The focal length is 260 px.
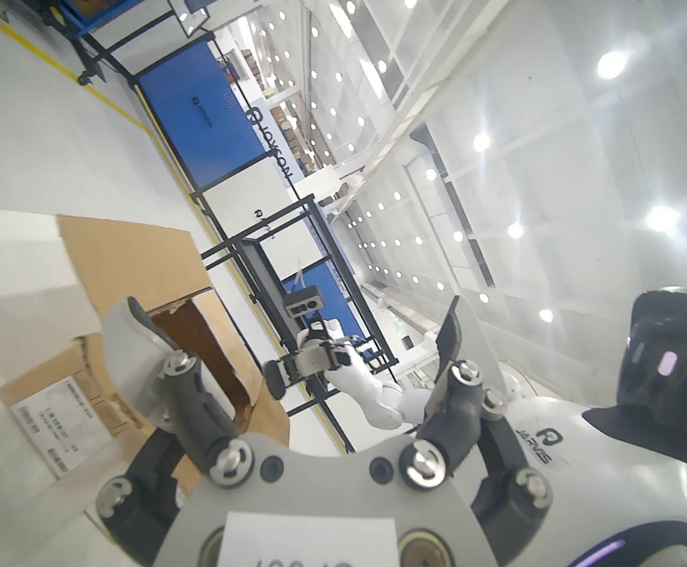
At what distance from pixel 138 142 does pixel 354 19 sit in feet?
14.086

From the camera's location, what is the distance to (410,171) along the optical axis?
544.5 cm

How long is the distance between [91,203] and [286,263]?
2.020 m

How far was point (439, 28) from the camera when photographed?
327.5 cm

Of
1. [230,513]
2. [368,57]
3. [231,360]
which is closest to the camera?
[230,513]

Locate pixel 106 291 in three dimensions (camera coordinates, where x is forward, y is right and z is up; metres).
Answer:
(0.266, -0.238, -0.004)

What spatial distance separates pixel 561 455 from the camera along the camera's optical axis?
33.7 centimetres

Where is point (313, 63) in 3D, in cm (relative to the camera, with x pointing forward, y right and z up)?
(498.6, -30.6, 454.8)

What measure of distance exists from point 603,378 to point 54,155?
7774 mm

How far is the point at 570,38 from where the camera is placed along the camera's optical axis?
267.2cm

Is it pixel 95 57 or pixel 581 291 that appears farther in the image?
pixel 581 291

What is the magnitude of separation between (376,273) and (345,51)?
4.760 m

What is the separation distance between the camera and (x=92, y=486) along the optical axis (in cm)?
23.0

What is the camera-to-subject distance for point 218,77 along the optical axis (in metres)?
2.840

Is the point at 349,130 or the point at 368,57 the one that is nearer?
the point at 368,57

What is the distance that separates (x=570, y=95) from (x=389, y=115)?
2.915 m

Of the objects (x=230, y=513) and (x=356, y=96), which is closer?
(x=230, y=513)

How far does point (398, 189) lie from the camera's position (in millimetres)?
6093

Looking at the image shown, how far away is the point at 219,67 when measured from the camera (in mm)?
2823

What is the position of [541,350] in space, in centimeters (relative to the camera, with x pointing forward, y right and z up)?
(529.7, 457.5, -132.6)

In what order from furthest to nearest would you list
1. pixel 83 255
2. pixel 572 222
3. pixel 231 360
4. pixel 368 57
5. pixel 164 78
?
pixel 368 57 > pixel 572 222 > pixel 164 78 > pixel 231 360 > pixel 83 255

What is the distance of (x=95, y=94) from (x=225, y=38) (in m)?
1.998

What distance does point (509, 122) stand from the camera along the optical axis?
151.37 inches
